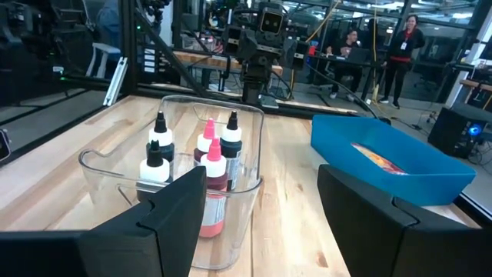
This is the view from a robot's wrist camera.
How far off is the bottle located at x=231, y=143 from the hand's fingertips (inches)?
Roughly 8.8 inches.
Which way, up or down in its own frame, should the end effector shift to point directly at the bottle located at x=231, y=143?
Down.
